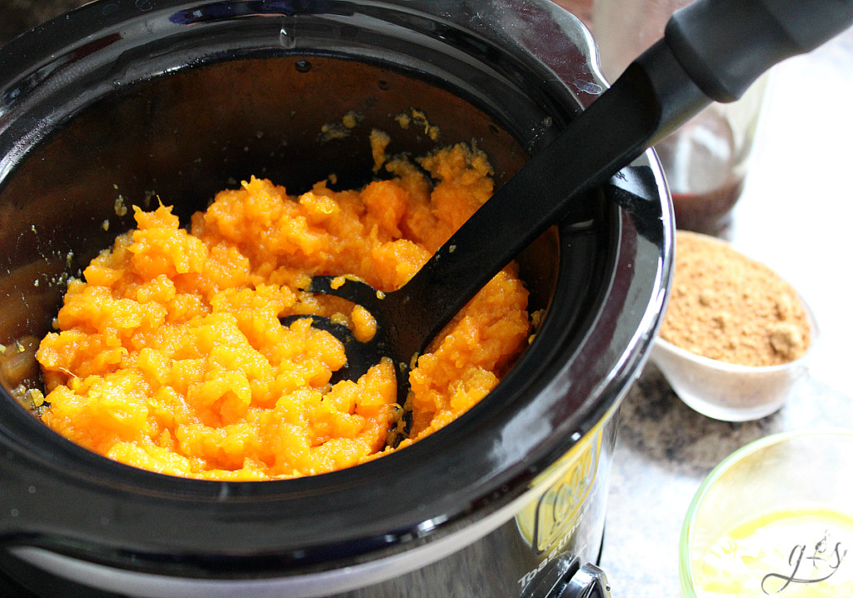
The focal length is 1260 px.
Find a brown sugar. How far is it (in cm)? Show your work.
Pixel: (732, 307)
Edge pixels: (675, 268), (804, 353)
Span in the image = √((804 - 675)² + (353 - 268)²) = 154 px
True span ≈ 8.4 cm
Distance = focal length · true span / span in the image = 1260 · 8.4 / 154 = 68.7 cm
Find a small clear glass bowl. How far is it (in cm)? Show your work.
Pixel: (730, 381)
Edge pixels: (667, 381), (802, 377)
Span in the image = √((802 - 667)² + (381 - 377)²) = 135 px
True span ≈ 7.1 cm
Distance = focal length · true span / span in the image = 1260 · 7.1 / 135 = 66.3 cm
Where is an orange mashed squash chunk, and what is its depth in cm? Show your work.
Pixel: (231, 349)
Edge pixels: (47, 396), (514, 267)
Span in the image = √((514 - 47)² + (396 - 267)²) = 484 px
True span ≈ 20.7 cm
Distance = focal length · true span / span in the image = 1260 · 20.7 / 484 = 53.9 cm
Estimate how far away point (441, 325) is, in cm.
52.7
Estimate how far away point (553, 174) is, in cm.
48.4
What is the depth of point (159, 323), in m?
0.55
